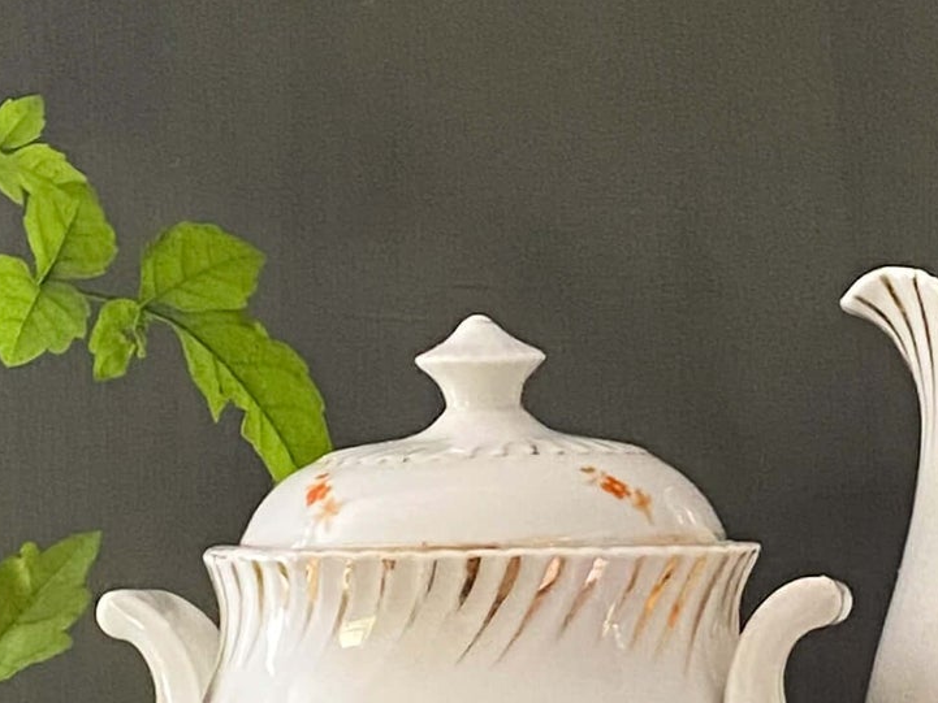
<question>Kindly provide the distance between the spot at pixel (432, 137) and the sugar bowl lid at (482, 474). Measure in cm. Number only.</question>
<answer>13.9</answer>
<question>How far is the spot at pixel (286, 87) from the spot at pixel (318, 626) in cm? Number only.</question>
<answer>17.3</answer>
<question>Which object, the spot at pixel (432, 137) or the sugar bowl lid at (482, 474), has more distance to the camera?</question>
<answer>spot at pixel (432, 137)</answer>
